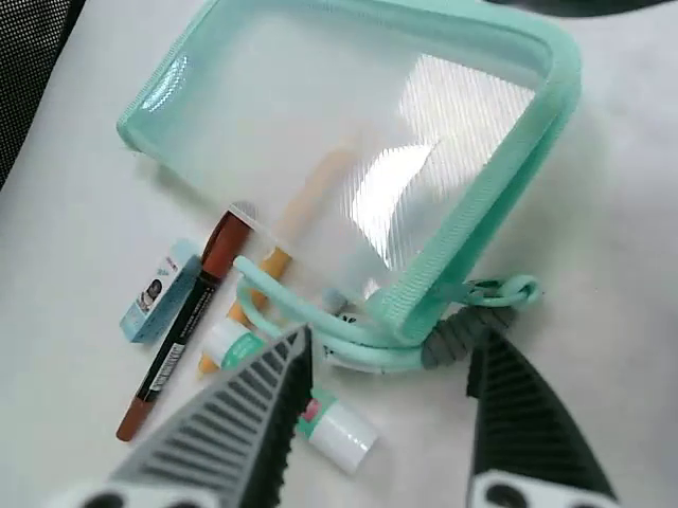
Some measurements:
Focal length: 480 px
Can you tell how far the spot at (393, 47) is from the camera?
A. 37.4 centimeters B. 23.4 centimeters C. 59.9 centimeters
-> B. 23.4 centimeters
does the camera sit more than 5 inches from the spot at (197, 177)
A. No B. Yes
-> B. Yes
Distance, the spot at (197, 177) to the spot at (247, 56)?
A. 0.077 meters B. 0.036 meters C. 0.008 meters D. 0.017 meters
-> A. 0.077 meters
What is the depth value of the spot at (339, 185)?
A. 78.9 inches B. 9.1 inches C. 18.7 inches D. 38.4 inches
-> B. 9.1 inches
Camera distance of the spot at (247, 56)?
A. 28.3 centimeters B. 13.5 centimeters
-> A. 28.3 centimeters
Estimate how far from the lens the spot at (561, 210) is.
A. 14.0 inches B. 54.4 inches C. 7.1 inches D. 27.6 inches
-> C. 7.1 inches
